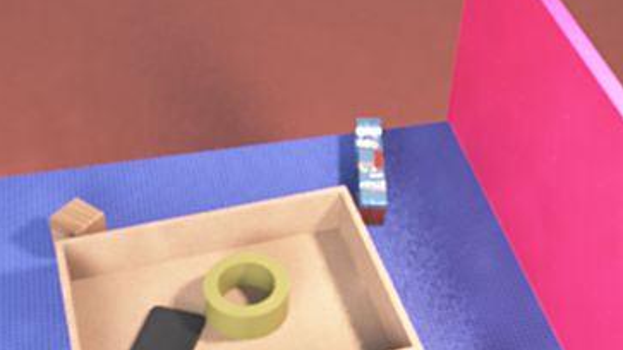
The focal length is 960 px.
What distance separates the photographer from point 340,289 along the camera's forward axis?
51.25 inches

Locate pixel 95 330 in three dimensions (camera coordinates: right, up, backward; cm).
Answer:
(-28.1, -20.2, -124.1)

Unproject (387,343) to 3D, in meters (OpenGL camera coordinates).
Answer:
(0.098, -0.219, -1.234)

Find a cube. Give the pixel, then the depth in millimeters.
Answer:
(76,222), 1316 millimeters

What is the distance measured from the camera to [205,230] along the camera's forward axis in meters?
1.314

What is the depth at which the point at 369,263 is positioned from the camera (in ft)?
4.149

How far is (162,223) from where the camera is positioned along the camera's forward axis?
128.6 cm

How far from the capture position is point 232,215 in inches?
51.57

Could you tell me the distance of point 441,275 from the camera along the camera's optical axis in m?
1.328

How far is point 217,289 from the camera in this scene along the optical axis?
1.234 m

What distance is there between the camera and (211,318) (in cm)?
123.6
